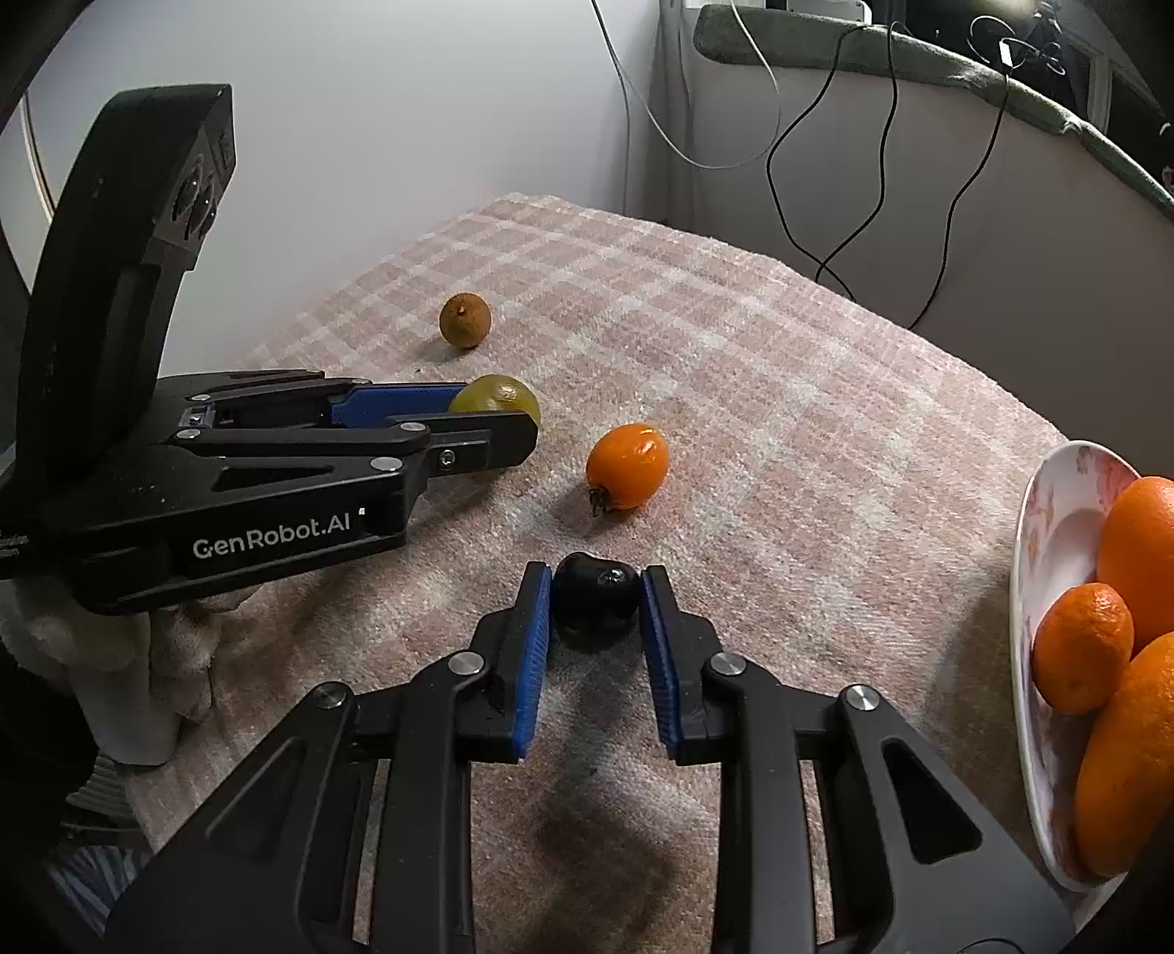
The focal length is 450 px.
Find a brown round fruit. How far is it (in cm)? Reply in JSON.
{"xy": [463, 318], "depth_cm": 19.6}
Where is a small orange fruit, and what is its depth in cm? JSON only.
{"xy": [628, 464], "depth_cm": 13.6}
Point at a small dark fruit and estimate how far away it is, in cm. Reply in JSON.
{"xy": [595, 599], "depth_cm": 11.3}
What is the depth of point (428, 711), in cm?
6.3
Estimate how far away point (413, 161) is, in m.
0.29
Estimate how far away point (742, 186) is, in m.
0.45
